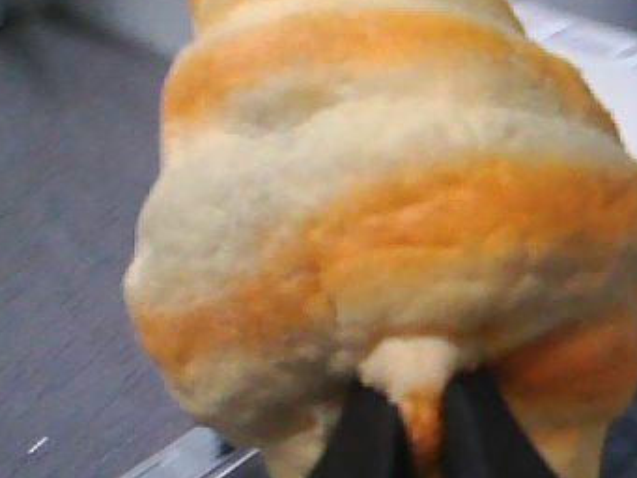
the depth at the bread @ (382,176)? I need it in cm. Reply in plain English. Measured from the camera, the bread @ (382,176) is 11.2 cm away.
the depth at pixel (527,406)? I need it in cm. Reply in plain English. Measured from the camera, pixel (527,406) is 11.3 cm away.
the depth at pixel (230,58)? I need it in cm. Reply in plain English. Measured from the camera, pixel (230,58) is 12.8 cm away.
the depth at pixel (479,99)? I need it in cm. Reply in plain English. Measured from the camera, pixel (479,99) is 12.0 cm away.
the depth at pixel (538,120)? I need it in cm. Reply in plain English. Measured from the camera, pixel (538,120) is 12.0 cm away.
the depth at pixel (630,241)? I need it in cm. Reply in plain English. Measured from the camera, pixel (630,241) is 11.5 cm away.
